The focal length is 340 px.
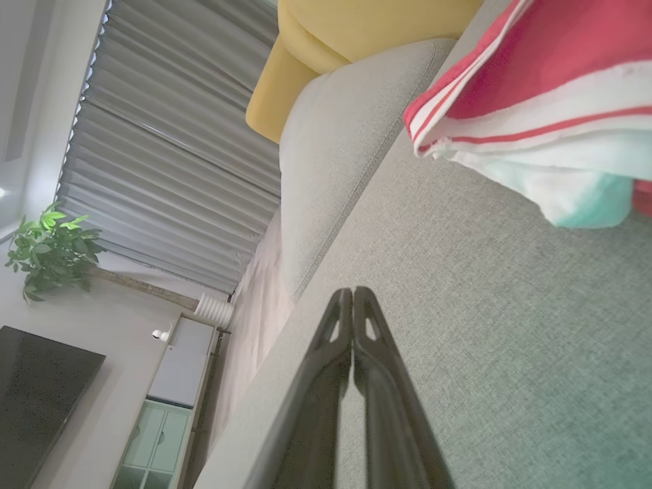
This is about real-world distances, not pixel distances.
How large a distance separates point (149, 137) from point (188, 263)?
137.6cm

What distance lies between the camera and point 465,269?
18.0 centimetres

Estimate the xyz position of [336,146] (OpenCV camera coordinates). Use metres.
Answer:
(0.022, -0.194, 0.684)

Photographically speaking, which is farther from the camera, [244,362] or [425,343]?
[244,362]

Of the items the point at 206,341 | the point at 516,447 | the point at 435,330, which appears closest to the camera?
the point at 516,447

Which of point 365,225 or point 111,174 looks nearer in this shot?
point 365,225

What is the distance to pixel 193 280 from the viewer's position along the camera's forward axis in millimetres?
4055

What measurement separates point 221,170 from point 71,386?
225.0cm

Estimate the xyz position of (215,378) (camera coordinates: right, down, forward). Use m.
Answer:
(-0.956, 1.166, 2.893)

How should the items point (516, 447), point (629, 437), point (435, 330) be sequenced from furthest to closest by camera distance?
1. point (435, 330)
2. point (516, 447)
3. point (629, 437)

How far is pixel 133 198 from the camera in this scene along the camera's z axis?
3.606 m

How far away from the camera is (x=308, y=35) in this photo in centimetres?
148.2

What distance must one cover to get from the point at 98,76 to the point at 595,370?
157.19 inches

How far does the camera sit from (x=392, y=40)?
78.7 cm

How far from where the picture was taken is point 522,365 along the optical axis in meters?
0.131

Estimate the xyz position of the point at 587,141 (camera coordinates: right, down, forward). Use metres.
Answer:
(0.085, -0.034, 0.104)

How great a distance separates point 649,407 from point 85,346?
333.9cm

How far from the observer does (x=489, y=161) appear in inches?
5.77

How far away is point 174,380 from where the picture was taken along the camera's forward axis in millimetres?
2377

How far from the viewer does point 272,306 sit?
2.153 m

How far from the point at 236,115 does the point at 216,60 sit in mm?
471

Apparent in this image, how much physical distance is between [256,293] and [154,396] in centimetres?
101.0

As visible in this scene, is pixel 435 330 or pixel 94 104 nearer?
pixel 435 330
